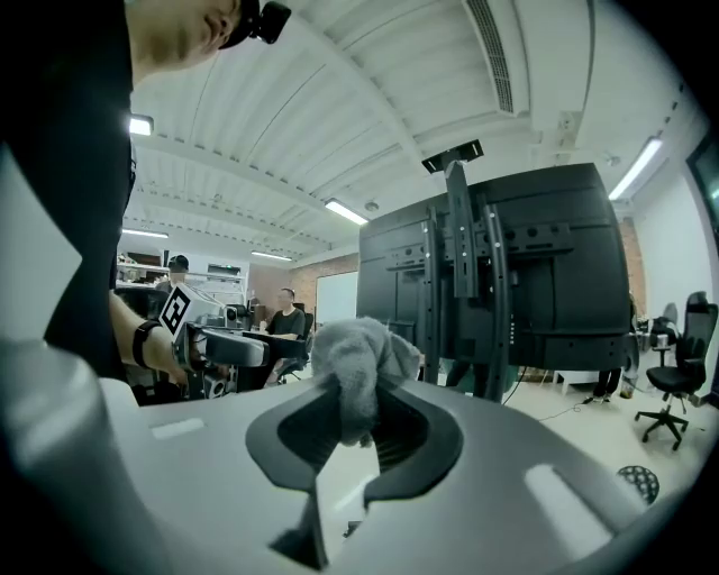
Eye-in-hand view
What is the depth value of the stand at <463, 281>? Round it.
Roughly 50 centimeters.
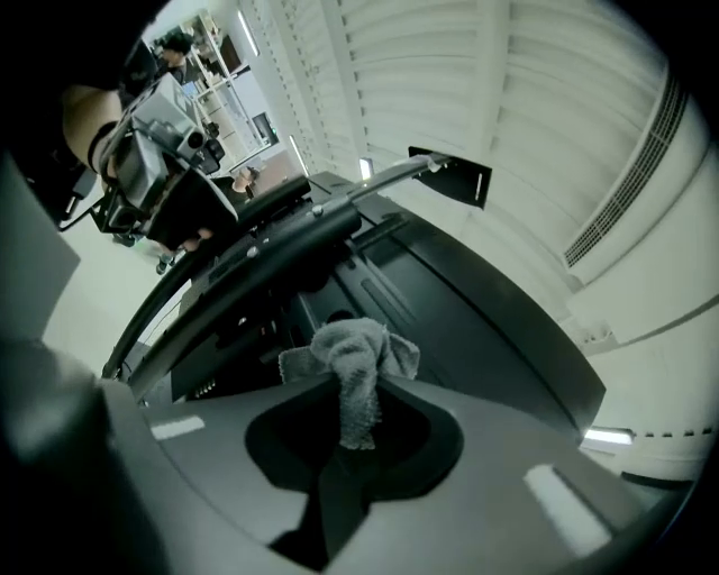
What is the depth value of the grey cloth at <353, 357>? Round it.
Roughly 9 centimeters.
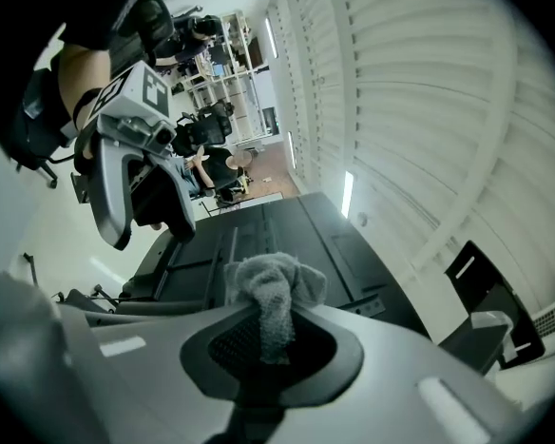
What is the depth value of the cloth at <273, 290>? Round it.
Roughly 9 centimeters.
